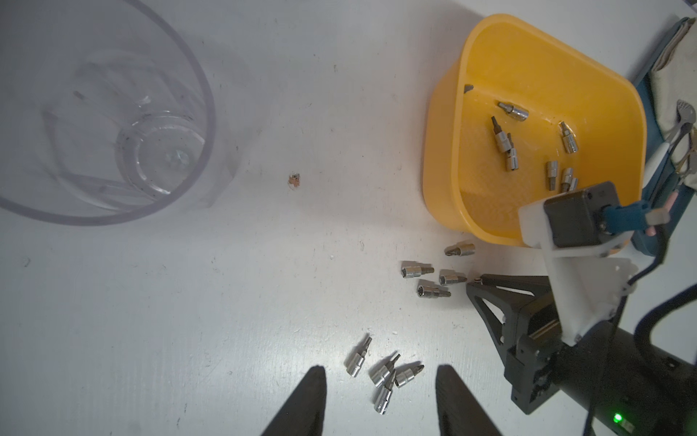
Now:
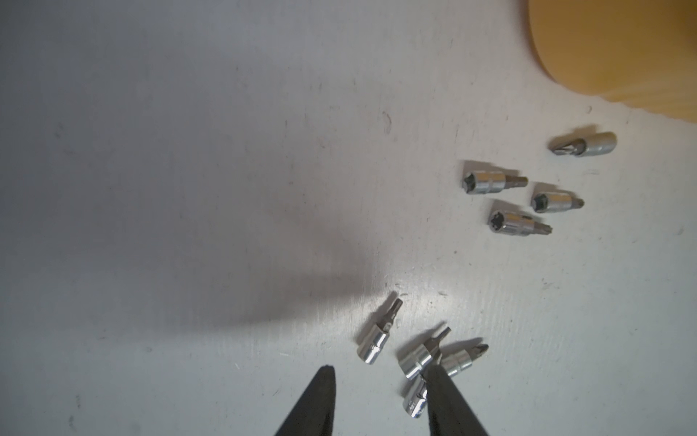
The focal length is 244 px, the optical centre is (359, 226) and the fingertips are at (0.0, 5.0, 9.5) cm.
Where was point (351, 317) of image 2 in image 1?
[343, 349]
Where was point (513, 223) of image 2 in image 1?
[428, 291]
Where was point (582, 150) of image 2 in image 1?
[459, 253]
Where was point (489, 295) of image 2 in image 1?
[421, 333]
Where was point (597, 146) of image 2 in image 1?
[466, 250]
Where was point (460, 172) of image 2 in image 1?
[399, 266]
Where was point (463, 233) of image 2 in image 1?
[403, 298]
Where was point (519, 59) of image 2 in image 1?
[423, 214]
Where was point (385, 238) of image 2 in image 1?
[361, 303]
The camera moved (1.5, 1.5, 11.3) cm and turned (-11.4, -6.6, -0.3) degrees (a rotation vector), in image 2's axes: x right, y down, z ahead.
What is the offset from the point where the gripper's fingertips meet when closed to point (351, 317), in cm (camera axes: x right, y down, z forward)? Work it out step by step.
Same point in image 1: (343, 349)
Lens distortion: small, but non-square pixels can throw off triangulation
Depth ~ 12.4 cm
Right of the camera ~ -0.4 cm
Down from the camera ~ 4.3 cm
From the fingertips = (right, down, depth) - fingertips = (-0.4, 4.3, 12.4) - (0.0, 5.0, 9.5) = (-0.4, -0.7, 2.9) cm
Would the fingertips close on that exact spot? no
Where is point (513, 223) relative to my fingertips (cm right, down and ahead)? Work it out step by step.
Same point in image 1: (428, 291)
Lens distortion: small
Without the rotation = (428, 291) rotated by (11.4, 6.6, 0.3) degrees = (457, 243)
Shift in x = 457 - 513 = -56 px
Pixels from centre = 457 - 359 = 98 px
Depth = (focal length * move right - pixels from centre * move ahead) / shift = (244 * 1.5 - 98 * 11.3) / (-56) = (366 - 1107.4) / (-56) = -741.4 / (-56) = 13.2 cm
Right of the camera = (x - centre x) * depth / focal length = (513 - 359) * 13.2 / 244 = 8.3 cm
Down from the camera = (y - centre y) * depth / focal length = (223 - 226) * 13.2 / 244 = -0.2 cm
From the fingertips = (right, down, depth) - fingertips = (8.3, -0.2, 13.2) - (0.0, 5.0, 9.5) = (8.3, -5.2, 3.7) cm
Would the fingertips close on that exact spot? no
